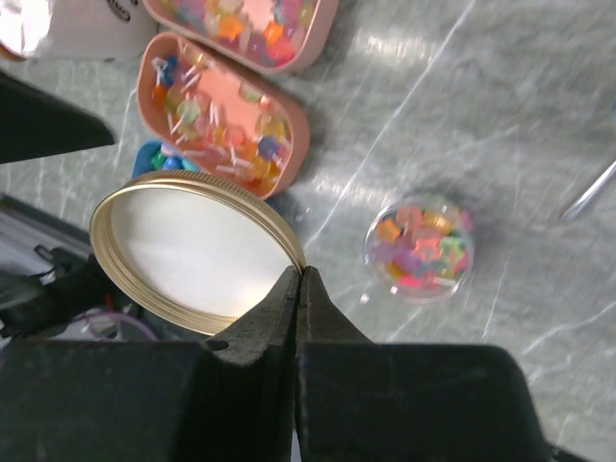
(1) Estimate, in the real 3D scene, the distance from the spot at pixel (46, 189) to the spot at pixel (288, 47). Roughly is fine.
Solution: ~0.48 meters.
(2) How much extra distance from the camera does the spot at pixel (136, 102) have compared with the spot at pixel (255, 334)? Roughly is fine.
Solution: ~0.37 meters.
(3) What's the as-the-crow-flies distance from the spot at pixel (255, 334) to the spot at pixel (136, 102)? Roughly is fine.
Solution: ~0.46 meters.
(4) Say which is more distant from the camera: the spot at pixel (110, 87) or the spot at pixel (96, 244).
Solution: The spot at pixel (110, 87).
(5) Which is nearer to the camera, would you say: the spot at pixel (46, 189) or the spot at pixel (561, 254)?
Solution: The spot at pixel (561, 254).
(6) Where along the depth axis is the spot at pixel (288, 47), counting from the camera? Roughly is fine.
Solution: ~0.33 meters.
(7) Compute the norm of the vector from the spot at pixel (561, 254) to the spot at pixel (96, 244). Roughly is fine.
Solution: ~0.32 meters.
